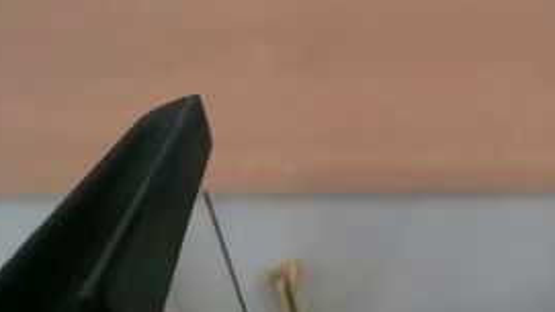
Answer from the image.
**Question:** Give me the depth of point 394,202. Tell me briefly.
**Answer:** The picture puts point 394,202 at a depth of 12.8 inches.

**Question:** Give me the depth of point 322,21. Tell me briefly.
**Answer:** The picture puts point 322,21 at a depth of 16.3 inches.

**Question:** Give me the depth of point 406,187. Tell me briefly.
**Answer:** The picture puts point 406,187 at a depth of 12.0 inches.

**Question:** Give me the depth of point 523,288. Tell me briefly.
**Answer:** The picture puts point 523,288 at a depth of 14.8 inches.

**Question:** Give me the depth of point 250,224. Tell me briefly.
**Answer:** The picture puts point 250,224 at a depth of 13.8 inches.

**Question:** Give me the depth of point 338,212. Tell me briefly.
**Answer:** The picture puts point 338,212 at a depth of 13.2 inches.

